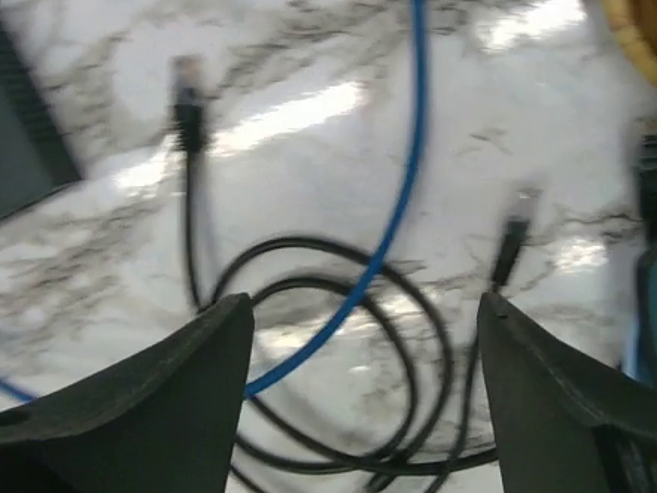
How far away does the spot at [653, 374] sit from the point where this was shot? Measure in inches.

The camera is 8.9 in from the spot at [653, 374].

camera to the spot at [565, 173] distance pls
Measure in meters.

Close to 0.246 m.

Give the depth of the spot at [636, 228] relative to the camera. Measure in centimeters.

Maybe 24.4 cm.

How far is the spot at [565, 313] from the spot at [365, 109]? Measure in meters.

It's about 0.132 m.

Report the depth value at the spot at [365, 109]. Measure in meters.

The camera is 0.264 m from the spot at [365, 109].

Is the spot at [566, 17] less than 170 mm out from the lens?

no

